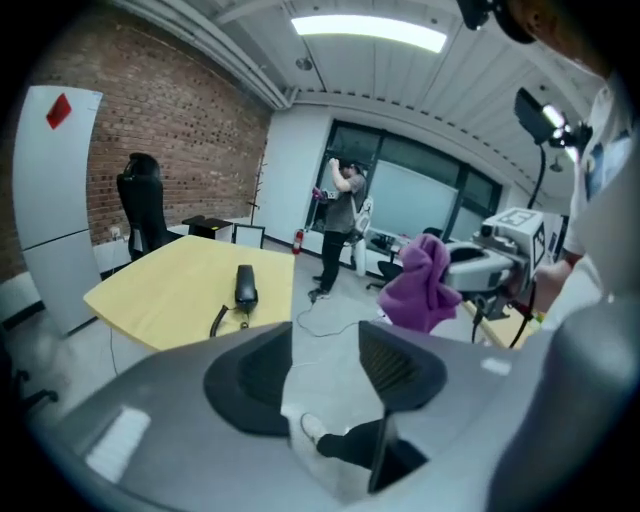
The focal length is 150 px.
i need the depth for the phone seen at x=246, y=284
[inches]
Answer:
13.6 inches
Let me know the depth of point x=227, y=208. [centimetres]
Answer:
217.3 centimetres
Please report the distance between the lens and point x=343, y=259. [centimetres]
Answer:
263.5 centimetres
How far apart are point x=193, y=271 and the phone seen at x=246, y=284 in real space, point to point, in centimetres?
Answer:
24.3 centimetres
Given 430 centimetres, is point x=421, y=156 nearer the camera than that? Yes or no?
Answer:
yes
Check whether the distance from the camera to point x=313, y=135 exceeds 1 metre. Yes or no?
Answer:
yes
